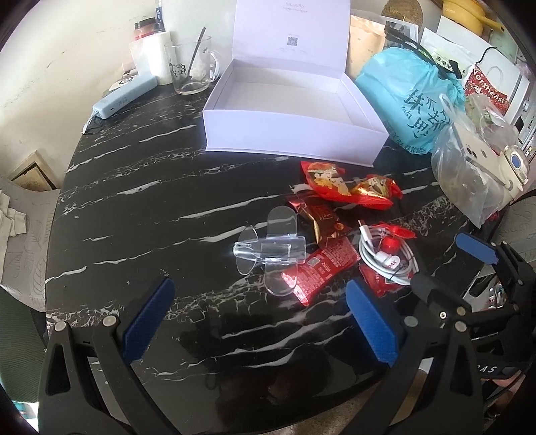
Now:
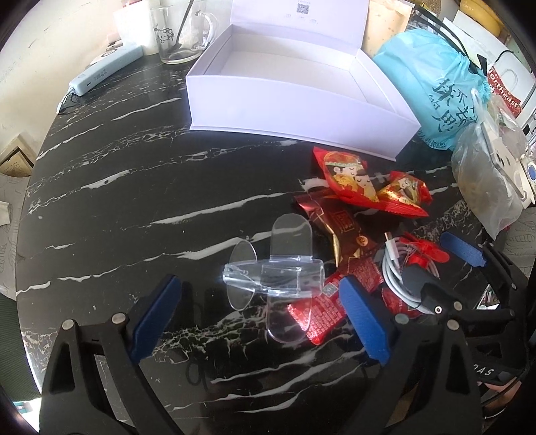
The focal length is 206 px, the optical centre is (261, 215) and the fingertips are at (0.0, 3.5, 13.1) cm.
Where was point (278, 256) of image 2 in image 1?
[272, 234]
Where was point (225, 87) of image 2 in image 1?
[232, 118]
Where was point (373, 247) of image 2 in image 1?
[348, 230]
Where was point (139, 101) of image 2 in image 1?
[161, 126]
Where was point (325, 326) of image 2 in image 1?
[311, 288]
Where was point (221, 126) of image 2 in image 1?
[230, 148]
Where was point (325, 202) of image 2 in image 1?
[309, 200]
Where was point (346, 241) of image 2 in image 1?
[325, 226]
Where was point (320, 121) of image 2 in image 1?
[305, 140]
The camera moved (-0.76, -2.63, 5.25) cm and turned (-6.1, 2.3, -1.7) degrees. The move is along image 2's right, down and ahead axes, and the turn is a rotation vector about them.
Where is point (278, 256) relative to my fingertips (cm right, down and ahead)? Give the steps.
In image 1: (272, 234)
Lens distortion: small
With the camera's turn undone = (272, 234) rotated by (6.1, -2.3, 1.7) degrees = (263, 212)
Shift in y = 212 - 256 = -44 px
Pixels from centre = 212 - 215 = -3 px
Depth = (focal length × move down - pixels from centre × move ahead) / shift = (206 × (-2.63) - (-3) × 5.25) / (-44) = (-541.78 - (-15.75)) / (-44) = -526.03 / (-44) = 12.0 cm
Right of the camera = (x - centre x) × depth / focal length = (278 - 261) × 12.0 / 206 = 1.0 cm
Down from the camera = (y - centre y) × depth / focal length = (256 - 215) × 12.0 / 206 = 2.4 cm
Offset = (right, down, depth) - fingertips = (1.0, 2.4, 12.0) - (0.0, 3.5, 13.1) = (1.0, -1.1, -1.1) cm
Would the fingertips close on that exact spot? maybe
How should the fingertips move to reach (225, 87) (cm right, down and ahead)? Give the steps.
In image 1: (232, 118)
Lens distortion: too large to triangulate
Depth by eye ≈ 13.8 cm
Right of the camera ≈ -2.8 cm
Down from the camera ≈ -10.0 cm
Offset = (right, down, depth) - fingertips = (-2.8, -10.0, 13.8) - (0.0, 3.5, 13.1) = (-2.8, -13.5, 0.7) cm
Would the fingertips close on that exact spot? no
